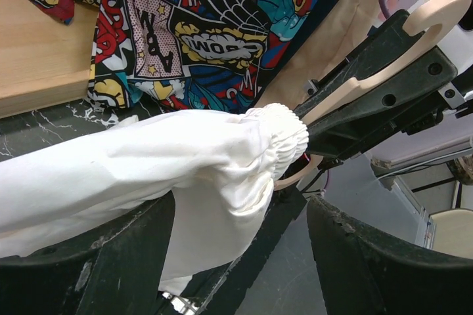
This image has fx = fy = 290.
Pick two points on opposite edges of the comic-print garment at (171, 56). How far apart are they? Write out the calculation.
Real size ≈ 28.5 cm
Opposite edges: (92, 56), (280, 56)
Apparent size = 280 - 92 = 188 px
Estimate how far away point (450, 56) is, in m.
0.191
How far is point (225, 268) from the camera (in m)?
0.487
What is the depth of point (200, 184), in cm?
12.8
